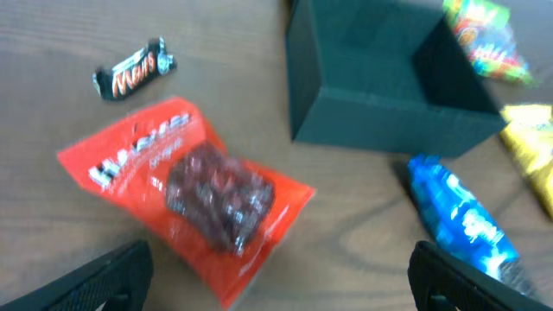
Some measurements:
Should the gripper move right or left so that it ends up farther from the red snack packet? right
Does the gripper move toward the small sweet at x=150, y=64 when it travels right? No
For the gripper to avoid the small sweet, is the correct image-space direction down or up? down
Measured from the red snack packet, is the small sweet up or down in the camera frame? up
